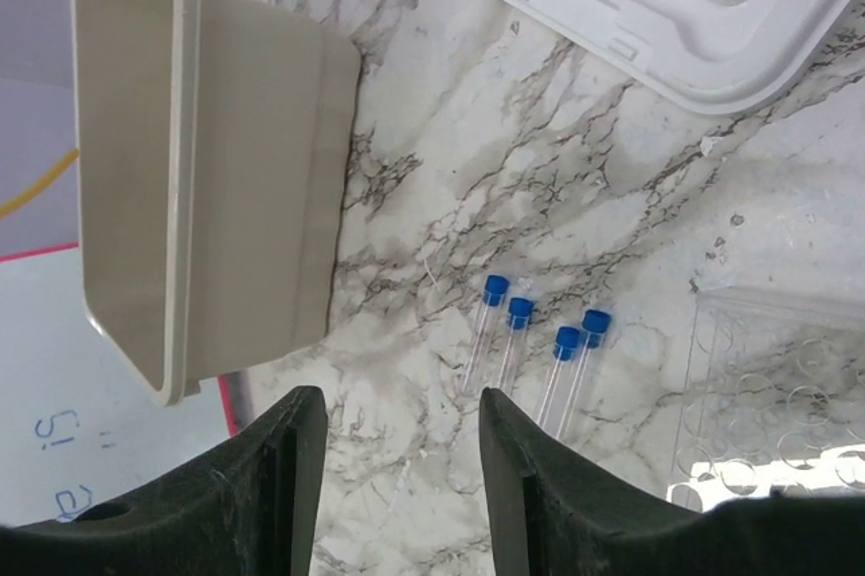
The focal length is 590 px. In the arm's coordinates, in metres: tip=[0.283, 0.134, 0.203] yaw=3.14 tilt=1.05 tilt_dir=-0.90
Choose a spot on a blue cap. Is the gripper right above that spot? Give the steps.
Blue cap: pixel (494, 282)
Where the gripper would land: (705, 329)
Offset right in the image ≈ -0.120 m
Offset up in the image ≈ 0.020 m
Image right, in the arm's axes = (cos(yaw), sin(yaw)) = (cos(3.14), sin(3.14)) = (-1.000, 0.002)
Image up, in the arm's axes = (-sin(yaw), cos(yaw)) = (-0.002, -1.000)
Move = offset right * image right + offset up * image up = -0.120 * (-1.000, 0.002) + 0.020 * (-0.002, -1.000) = (0.120, -0.020) m
Target = tip + move = (0.283, 0.134) + (0.120, -0.020) = (0.403, 0.114) m
Length of the move = sqrt(0.120^2 + (-0.020)^2) = 0.122 m
Lined up (within 0.02 m)? 0.122 >= 0.02, so no
